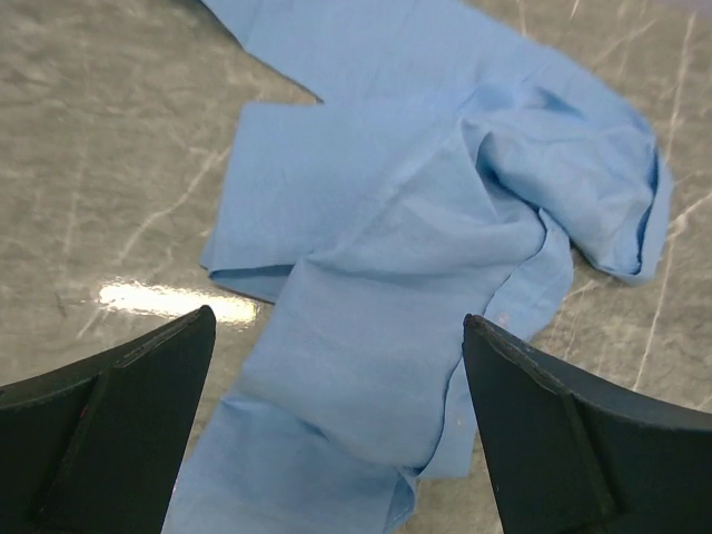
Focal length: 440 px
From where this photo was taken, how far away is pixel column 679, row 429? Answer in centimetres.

Approximately 5.1 cm.

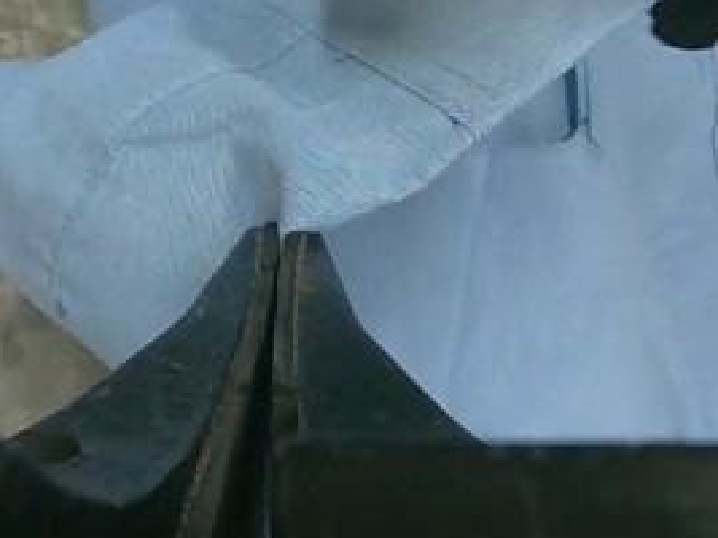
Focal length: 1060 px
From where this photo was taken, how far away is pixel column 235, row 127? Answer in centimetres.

Approximately 15.6 cm.

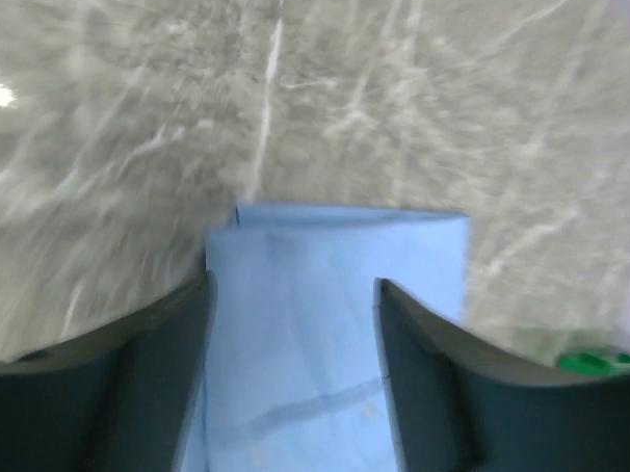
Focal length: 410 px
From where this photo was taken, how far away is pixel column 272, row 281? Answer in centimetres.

Approximately 22.0 cm.

